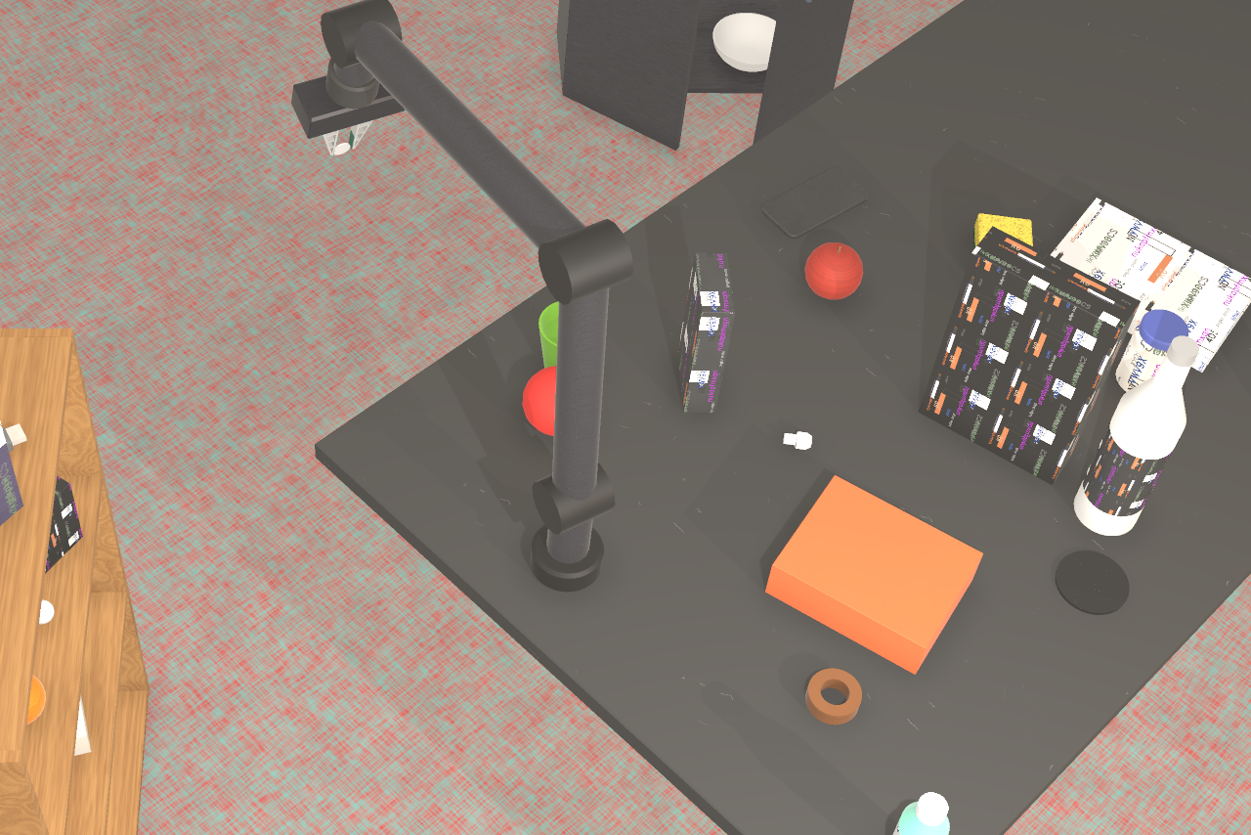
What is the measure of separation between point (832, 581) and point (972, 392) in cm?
32.0

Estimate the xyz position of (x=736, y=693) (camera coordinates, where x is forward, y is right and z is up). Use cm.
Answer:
(206.8, 12.1, -30.0)

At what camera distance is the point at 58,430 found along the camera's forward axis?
2.25m

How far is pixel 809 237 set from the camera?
2506 mm

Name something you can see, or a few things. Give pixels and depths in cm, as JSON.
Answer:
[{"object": "box", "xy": [874, 573], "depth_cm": 211.3}, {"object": "coaster", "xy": [1092, 583], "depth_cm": 219.5}]

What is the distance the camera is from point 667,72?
147.85 inches

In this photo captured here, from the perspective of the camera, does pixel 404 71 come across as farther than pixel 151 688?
No

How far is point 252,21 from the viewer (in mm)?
4025

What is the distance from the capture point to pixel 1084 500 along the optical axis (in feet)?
7.33

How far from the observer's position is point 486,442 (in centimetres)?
225.0

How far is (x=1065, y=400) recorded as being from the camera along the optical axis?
217.8 centimetres

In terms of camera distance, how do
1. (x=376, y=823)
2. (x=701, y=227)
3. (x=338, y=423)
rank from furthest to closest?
(x=338, y=423) → (x=376, y=823) → (x=701, y=227)

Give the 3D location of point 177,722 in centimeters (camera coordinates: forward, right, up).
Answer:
(299.3, -70.5, -47.9)

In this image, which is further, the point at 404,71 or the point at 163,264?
the point at 163,264

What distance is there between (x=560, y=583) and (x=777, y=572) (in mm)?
241

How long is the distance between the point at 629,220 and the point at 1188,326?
5.028 ft

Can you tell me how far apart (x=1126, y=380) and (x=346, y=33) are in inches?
41.24

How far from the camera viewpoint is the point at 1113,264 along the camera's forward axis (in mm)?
2486
